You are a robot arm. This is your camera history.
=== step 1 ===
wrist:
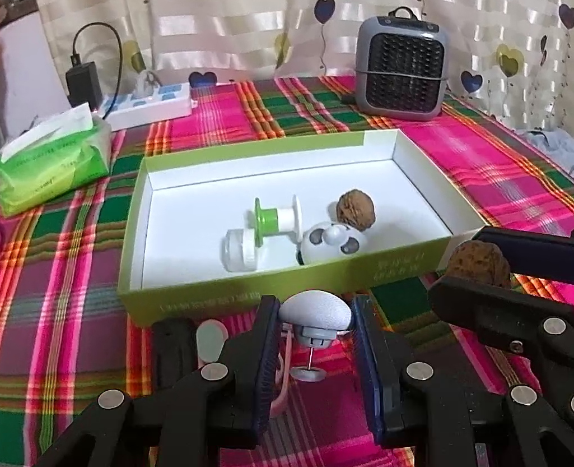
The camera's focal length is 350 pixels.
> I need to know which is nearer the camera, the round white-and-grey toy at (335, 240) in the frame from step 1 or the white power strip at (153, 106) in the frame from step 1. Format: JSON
{"value": "round white-and-grey toy"}
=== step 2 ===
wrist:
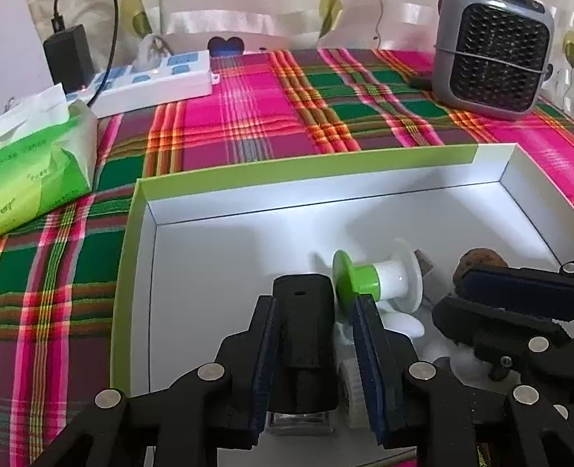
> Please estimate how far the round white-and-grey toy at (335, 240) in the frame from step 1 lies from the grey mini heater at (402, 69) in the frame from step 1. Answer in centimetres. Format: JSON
{"value_cm": 27.3}
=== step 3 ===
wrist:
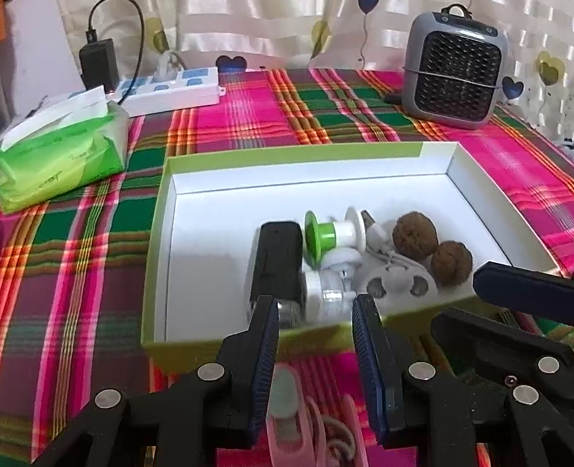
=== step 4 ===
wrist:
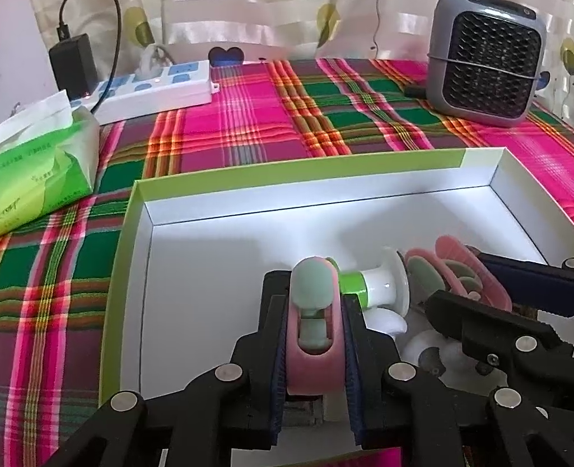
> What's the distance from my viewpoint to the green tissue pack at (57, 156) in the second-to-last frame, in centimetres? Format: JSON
{"value_cm": 24.9}
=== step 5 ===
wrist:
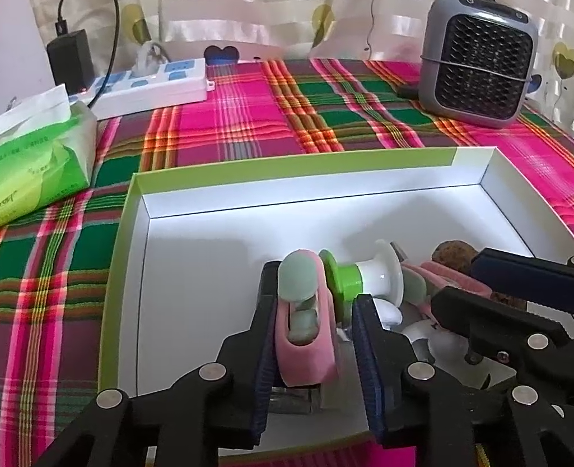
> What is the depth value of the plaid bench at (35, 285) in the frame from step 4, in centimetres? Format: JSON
{"value_cm": 17.0}
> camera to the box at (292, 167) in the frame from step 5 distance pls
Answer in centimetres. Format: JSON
{"value_cm": 19.4}
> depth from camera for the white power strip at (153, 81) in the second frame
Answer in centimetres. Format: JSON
{"value_cm": 28.9}
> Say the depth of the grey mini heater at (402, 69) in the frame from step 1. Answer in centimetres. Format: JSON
{"value_cm": 36.7}
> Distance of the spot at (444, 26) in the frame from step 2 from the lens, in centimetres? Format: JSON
{"value_cm": 24.8}
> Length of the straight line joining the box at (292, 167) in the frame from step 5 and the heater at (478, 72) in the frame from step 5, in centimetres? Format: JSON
{"value_cm": 22.6}
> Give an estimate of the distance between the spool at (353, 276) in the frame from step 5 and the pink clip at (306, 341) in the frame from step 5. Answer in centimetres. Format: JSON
{"value_cm": 4.9}
